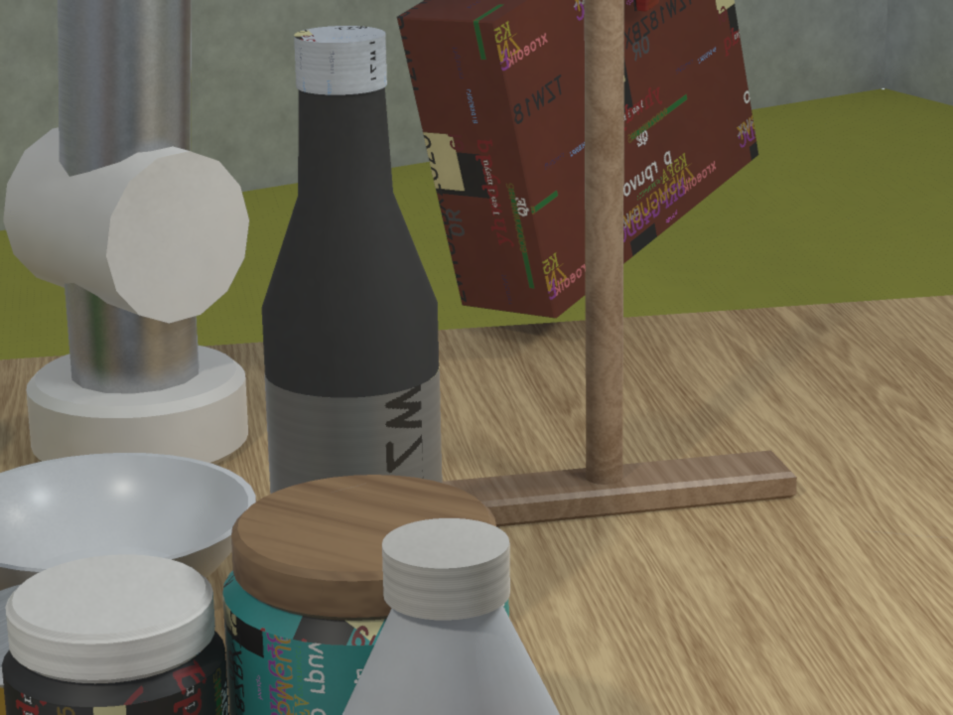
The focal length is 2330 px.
the box at (532, 133) depth estimate: 1129 mm
closest between the bowl at (117, 511) and the spot at pixel (868, 390): the bowl at (117, 511)
the jar at (114, 641) distance from lens: 640 mm
closer one (the spot at pixel (665, 650), the spot at pixel (153, 347)): the spot at pixel (665, 650)
the spot at pixel (550, 510) distance to camera: 964 mm
farther object (the spot at pixel (756, 125) | the spot at pixel (163, 406)): the spot at pixel (756, 125)
depth to the spot at pixel (187, 347): 1034 mm
Euclidean the box at (532, 133)–the spot at pixel (163, 406): 240 mm
